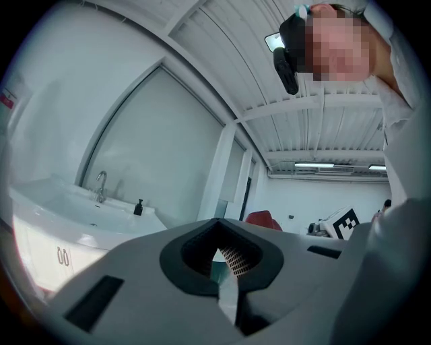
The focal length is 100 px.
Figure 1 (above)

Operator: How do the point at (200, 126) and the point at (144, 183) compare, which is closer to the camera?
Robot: the point at (144, 183)
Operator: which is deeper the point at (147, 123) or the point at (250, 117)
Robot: the point at (250, 117)
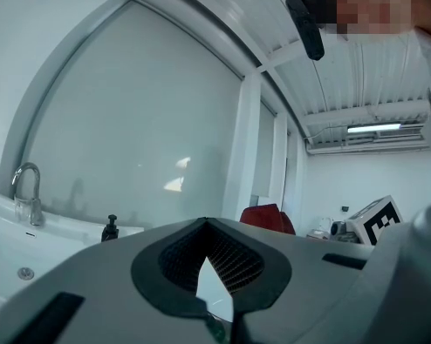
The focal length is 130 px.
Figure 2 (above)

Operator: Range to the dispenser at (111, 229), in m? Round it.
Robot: about 0.5 meters
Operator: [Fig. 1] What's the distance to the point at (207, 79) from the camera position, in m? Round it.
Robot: about 1.3 meters
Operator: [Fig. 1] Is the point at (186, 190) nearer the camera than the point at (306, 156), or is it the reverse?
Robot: the point at (186, 190)
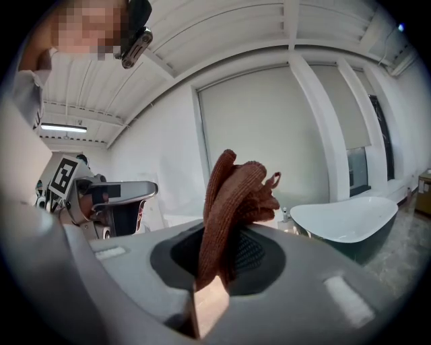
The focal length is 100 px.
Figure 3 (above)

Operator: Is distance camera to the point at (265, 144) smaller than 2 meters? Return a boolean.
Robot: true
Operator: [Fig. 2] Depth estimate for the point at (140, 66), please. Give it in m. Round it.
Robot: about 0.7 meters
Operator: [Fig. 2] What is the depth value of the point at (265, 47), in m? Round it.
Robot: about 1.3 meters
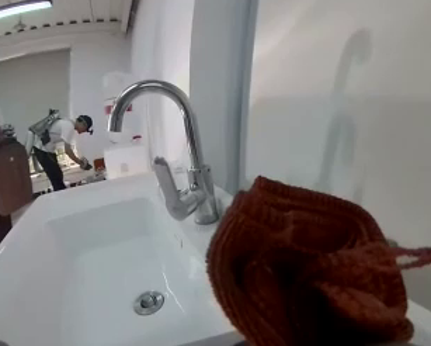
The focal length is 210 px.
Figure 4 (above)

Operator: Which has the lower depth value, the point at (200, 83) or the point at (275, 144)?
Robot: the point at (275, 144)
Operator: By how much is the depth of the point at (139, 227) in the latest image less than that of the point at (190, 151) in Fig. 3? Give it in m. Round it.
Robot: 0.7 meters
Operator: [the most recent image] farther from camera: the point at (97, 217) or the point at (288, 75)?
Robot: the point at (97, 217)
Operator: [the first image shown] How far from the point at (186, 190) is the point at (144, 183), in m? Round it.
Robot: about 0.6 meters
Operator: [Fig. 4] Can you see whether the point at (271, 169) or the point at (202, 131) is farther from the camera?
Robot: the point at (202, 131)
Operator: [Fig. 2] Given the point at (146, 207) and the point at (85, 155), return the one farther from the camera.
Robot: the point at (146, 207)
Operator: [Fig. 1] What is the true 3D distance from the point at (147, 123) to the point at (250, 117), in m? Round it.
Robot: about 1.9 meters
